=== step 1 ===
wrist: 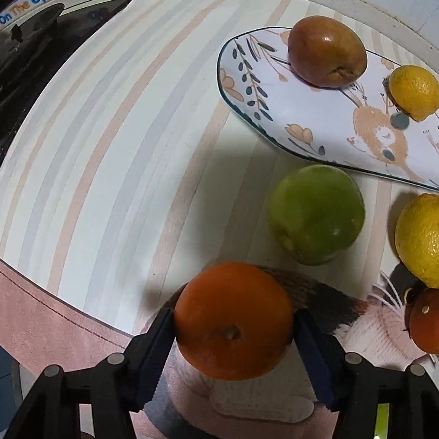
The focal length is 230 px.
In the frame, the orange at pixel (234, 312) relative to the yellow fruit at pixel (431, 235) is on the left.
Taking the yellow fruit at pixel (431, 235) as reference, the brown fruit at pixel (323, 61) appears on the left side in the photo.
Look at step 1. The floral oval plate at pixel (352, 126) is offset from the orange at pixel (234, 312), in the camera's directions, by 9.7 cm to the right, 12.7 cm up and 5.6 cm forward.
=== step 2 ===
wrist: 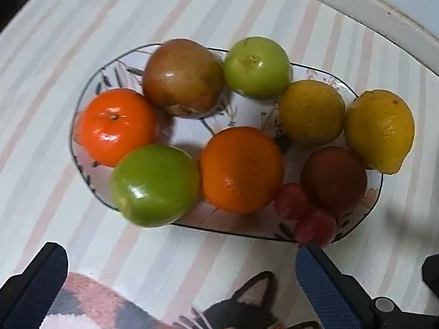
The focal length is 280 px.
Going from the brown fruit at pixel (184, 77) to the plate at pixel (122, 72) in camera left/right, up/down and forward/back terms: 5.6 cm to the left, 2.3 cm up and 5.6 cm forward.
